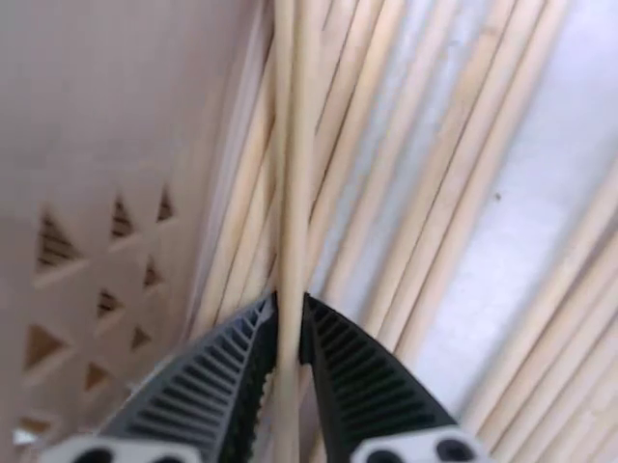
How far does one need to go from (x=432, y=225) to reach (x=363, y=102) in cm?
3.5

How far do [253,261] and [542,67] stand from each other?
8.8 cm

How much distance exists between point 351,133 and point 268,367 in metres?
0.064

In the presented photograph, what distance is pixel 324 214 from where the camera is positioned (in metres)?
0.117

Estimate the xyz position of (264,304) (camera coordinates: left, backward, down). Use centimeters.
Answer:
(1.0, -12.4, 2.2)

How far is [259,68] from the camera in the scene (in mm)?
115

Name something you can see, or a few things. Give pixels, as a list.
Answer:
- basket (97, 146)
- chopsticks (294, 146)

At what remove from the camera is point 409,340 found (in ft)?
0.384

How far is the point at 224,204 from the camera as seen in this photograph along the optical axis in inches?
4.96

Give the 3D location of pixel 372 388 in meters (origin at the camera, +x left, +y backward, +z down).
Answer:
(-0.015, -0.094, 0.035)

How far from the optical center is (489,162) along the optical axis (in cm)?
10.4

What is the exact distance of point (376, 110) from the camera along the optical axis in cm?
10.9

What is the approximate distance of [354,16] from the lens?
10.4 cm

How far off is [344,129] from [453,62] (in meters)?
0.029

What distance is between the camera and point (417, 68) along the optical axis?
10.4cm
